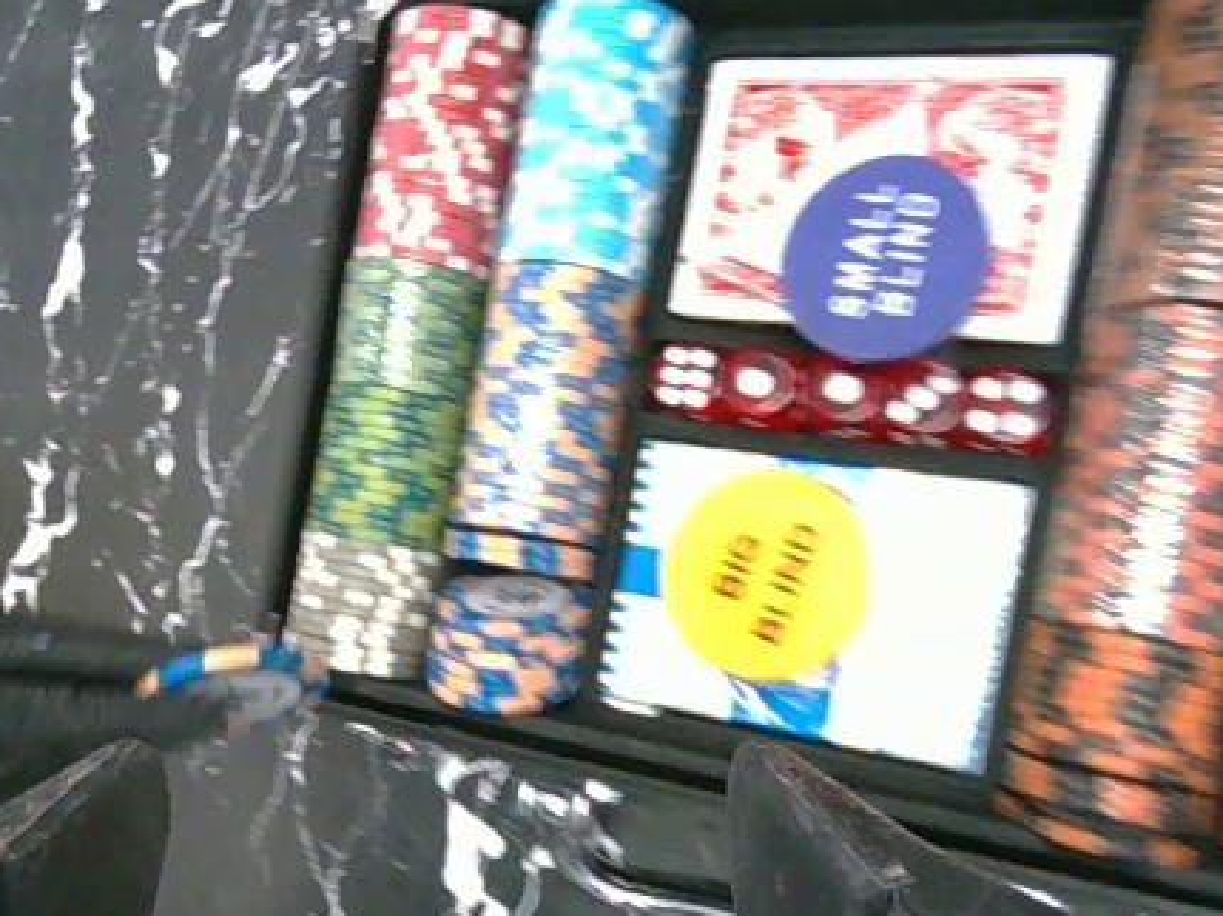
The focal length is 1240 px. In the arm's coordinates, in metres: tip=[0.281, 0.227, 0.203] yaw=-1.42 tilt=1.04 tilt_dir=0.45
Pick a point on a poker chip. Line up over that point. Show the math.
Poker chip: pixel (513, 618)
Going straight down, the gripper lands at: (796, 752)
Offset right in the image ≈ -0.060 m
Offset up in the image ≈ 0.033 m
Image right, in the arm's axes = (cos(yaw), sin(yaw)) = (cos(-1.42), sin(-1.42)) = (0.150, -0.989)
Image up, in the arm's axes = (-sin(yaw), cos(yaw)) = (0.989, 0.150)
Move = offset right × image right + offset up × image up = -0.060 × (0.150, -0.989) + 0.033 × (0.989, 0.150) = (0.024, 0.064) m
Target = tip + move = (0.281, 0.227) + (0.024, 0.064) = (0.305, 0.291) m
Length of the move = √(0.024² + 0.064²) = 0.068 m
Lined up before the move (within 0.02 m)? 0.068 ≥ 0.02, so no
